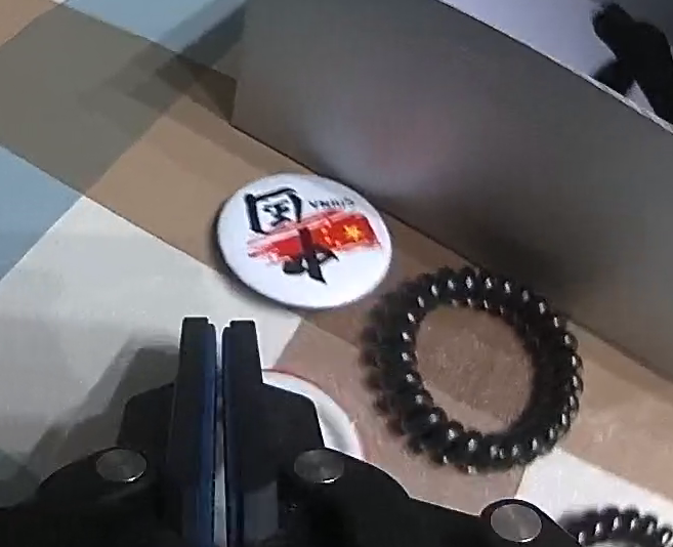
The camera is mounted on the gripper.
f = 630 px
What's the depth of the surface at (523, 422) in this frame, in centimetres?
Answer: 14.2cm
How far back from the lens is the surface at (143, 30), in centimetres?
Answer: 18.9cm
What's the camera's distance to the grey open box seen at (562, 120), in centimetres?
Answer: 12.4cm
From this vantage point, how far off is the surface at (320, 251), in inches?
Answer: 5.8in
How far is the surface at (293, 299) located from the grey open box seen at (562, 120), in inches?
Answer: 2.7in
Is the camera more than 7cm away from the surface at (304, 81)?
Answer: yes
